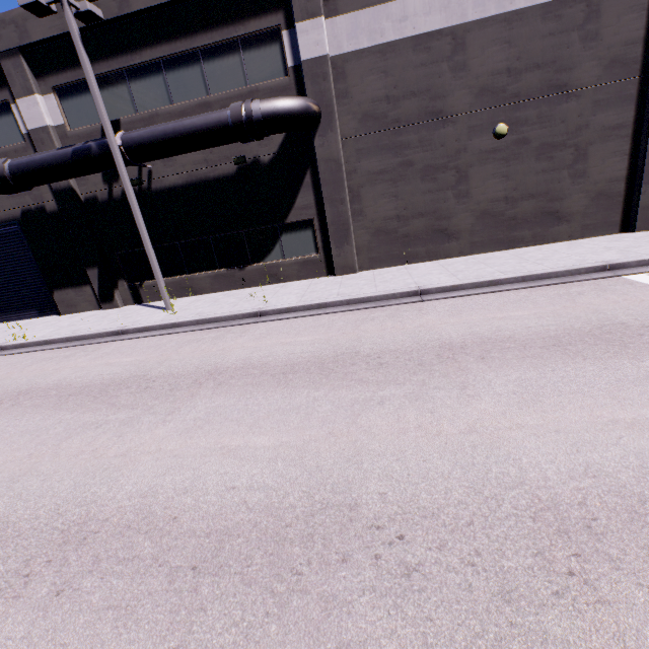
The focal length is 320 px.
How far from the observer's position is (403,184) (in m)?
12.2

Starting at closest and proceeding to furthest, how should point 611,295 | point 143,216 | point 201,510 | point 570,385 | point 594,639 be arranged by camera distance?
point 594,639
point 201,510
point 570,385
point 611,295
point 143,216

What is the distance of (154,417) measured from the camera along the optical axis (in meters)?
5.77

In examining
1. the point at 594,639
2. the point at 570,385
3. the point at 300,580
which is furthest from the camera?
the point at 570,385

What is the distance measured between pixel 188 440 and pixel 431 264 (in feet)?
35.0

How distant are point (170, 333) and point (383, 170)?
9515mm

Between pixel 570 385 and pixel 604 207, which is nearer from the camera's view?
pixel 570 385

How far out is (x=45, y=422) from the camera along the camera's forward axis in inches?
248

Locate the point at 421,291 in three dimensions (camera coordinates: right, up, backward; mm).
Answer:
(2863, 974, -9594)

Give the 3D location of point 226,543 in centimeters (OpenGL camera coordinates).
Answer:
(-98, -218, -324)

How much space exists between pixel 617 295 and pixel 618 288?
57 centimetres

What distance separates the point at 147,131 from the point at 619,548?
14.7m

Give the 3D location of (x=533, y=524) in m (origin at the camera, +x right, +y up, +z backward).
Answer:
(1.87, -1.79, -2.90)

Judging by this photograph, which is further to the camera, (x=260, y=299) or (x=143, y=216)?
(x=143, y=216)

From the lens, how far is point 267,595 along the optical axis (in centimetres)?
273

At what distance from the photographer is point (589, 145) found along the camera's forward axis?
11203mm

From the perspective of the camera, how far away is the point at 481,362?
5.65 meters

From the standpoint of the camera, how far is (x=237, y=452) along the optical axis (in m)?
4.50

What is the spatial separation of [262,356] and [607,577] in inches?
249

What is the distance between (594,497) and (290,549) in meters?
2.90

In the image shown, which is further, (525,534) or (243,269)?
(243,269)

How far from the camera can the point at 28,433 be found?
5984 millimetres

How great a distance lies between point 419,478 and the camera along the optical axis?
3588 millimetres
